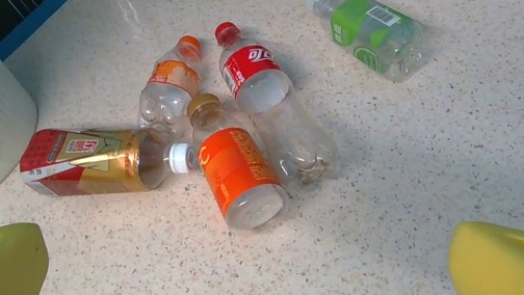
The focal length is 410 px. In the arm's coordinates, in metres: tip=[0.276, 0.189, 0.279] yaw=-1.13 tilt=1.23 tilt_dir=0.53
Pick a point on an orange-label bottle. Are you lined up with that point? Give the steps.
Orange-label bottle: pixel (234, 165)
Spot straight below the gripper: below the image
Gap right in the image ≈ -0.062 m
Gap up in the image ≈ 0.160 m
Image right, in the arm's axes = (cos(yaw), sin(yaw)) = (cos(-1.13), sin(-1.13)) = (0.427, -0.904)
Image up, in the arm's axes = (-sin(yaw), cos(yaw)) = (0.904, 0.427)
Move = gap right * image right + gap up * image up = -0.062 * (0.427, -0.904) + 0.160 * (0.904, 0.427) = (0.118, 0.124) m
Target = tip + move = (0.276, 0.189) + (0.118, 0.124) = (0.394, 0.313) m
Length of the move = sqrt(0.118^2 + 0.124^2) = 0.171 m
Lined up (within 0.02 m)? 0.171 >= 0.02, so no
